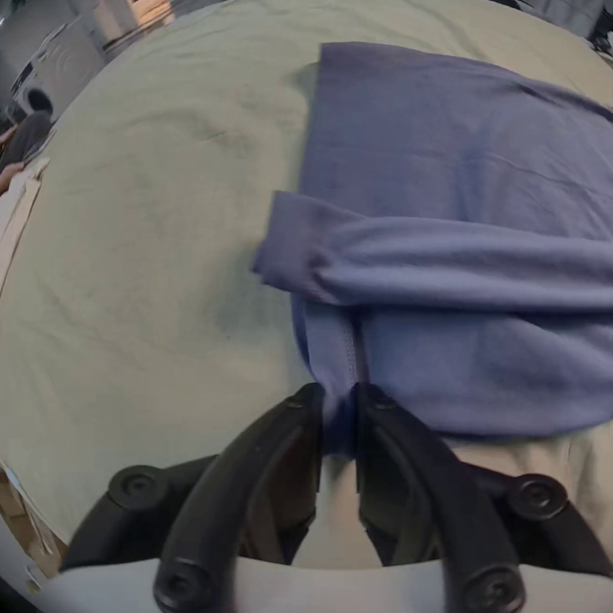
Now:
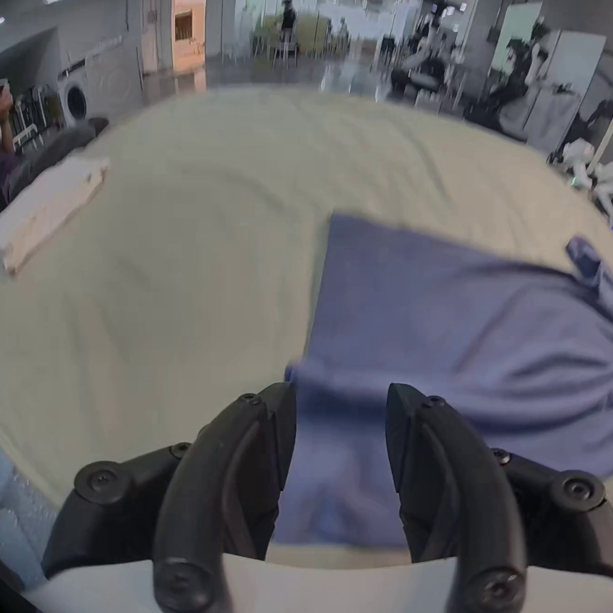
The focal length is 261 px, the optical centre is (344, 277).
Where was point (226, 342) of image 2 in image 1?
[158, 411]
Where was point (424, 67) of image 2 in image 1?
out of view
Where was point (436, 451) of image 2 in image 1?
on the gripper
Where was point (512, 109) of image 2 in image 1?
out of view
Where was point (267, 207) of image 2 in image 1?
[197, 144]
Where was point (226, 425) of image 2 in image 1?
on the gripper
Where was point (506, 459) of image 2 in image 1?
on the gripper
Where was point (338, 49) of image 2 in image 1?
out of view
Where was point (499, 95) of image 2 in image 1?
out of view
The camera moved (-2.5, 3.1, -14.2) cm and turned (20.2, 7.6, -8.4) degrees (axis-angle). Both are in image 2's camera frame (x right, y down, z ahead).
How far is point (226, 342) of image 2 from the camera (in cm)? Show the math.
Same point in image 1: (158, 411)
Lens distortion: too large to triangulate
Depth by eye ≈ 20.5 cm
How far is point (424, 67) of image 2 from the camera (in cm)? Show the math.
Same point in image 1: out of view, so can't triangulate
Depth by eye ≈ 292.9 cm
